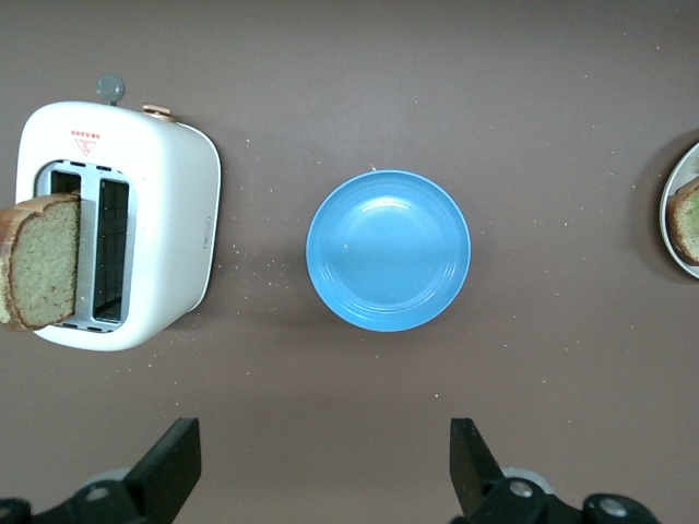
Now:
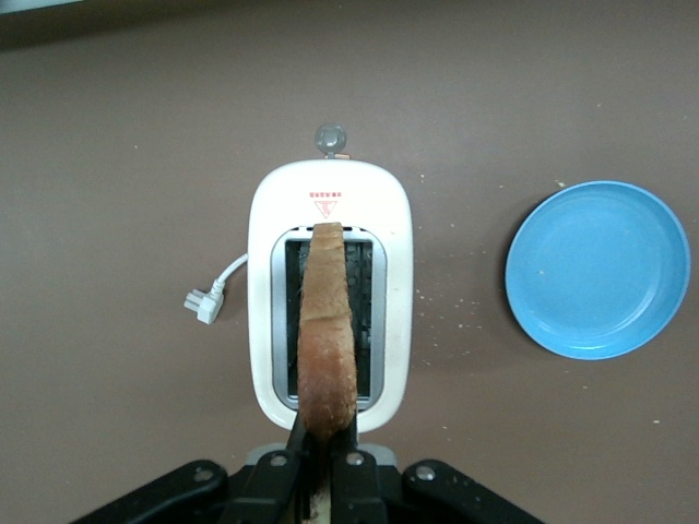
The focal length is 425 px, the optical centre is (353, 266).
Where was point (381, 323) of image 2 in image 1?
[131, 257]
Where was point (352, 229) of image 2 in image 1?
[111, 170]
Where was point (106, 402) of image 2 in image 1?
out of view
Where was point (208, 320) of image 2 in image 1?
hidden
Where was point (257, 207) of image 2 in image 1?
[25, 137]
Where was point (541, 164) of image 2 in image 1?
[357, 147]
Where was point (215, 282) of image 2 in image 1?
hidden
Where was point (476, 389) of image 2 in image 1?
[279, 343]
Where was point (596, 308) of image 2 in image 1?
[392, 286]
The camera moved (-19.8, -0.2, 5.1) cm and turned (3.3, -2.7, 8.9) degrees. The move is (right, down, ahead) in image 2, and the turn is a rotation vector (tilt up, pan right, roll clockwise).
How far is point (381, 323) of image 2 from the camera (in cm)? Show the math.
Match in image 1: (131, 257)
Lens distortion: small
With the camera's turn undone = (131, 257) rotated by (-3.3, 2.7, -8.9) degrees = (158, 314)
Parallax in x = 158 - 381 = -223 px
Pixels from centre = 158 - 353 = -195 px
Depth = (focal length * move right - pixels from centre * move ahead) / parallax = (425 * (-19.8) - (-195) * 5.1) / (-223) = (-8415 - (-994.5)) / (-223) = -7420.5 / (-223) = 33.3 cm
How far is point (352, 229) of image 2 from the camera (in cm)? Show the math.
Match in image 1: (111, 170)
Lens distortion: small
With the camera's turn undone = (111, 170) rotated by (-3.3, 2.7, -8.9) degrees = (129, 233)
Parallax in x = 129 - 352 = -223 px
Pixels from centre = 129 - 353 = -224 px
Depth = (focal length * move right - pixels from centre * move ahead) / parallax = (425 * (-19.8) - (-224) * 5.1) / (-223) = (-8415 - (-1142.4)) / (-223) = -7272.6 / (-223) = 32.6 cm
